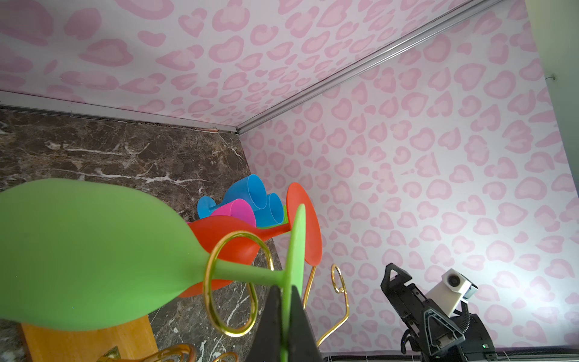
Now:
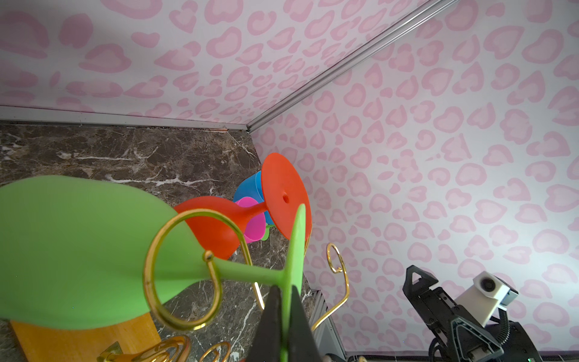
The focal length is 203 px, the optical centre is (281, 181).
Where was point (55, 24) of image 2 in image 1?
[63, 15]
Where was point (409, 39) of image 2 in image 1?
[392, 64]
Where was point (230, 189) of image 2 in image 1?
[218, 190]
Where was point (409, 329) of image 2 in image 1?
[379, 330]
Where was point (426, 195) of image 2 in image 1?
[400, 205]
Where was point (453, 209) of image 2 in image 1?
[423, 219]
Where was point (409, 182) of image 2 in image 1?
[386, 193]
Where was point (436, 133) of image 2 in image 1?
[412, 150]
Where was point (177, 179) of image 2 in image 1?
[167, 177]
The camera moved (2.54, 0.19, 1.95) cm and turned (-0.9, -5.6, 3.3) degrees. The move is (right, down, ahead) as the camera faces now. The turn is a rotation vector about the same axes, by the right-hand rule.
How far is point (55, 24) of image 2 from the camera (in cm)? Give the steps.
In image 1: (63, 15)
Lens distortion: small, but non-square pixels can throw off triangulation
Depth ≈ 23.8 cm
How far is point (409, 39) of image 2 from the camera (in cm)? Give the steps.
In image 1: (392, 64)
Lens distortion: small, but non-square pixels can throw off triangulation
Depth ≈ 60.6 cm
